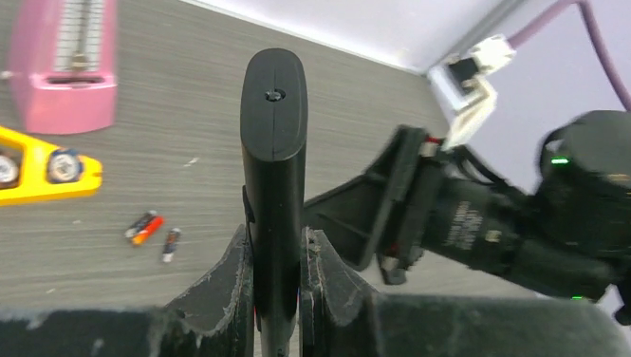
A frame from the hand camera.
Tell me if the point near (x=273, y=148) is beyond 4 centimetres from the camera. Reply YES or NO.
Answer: YES.
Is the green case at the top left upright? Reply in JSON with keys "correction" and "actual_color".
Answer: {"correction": "The case at the top left is not green.", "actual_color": "pink"}
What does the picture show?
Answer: A long black object stands upright in the middle of the view above a grey wood-look surface, with a pink item, a yellow item and small cylinders to the left and black robotic equipment to the right.
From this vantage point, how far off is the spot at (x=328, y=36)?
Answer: Approx. 88.4 centimetres.
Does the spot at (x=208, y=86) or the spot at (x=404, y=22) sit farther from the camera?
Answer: The spot at (x=404, y=22).
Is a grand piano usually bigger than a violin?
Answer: Yes, a grand piano is much bigger than a violin.
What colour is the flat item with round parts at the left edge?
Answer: It is yellow.
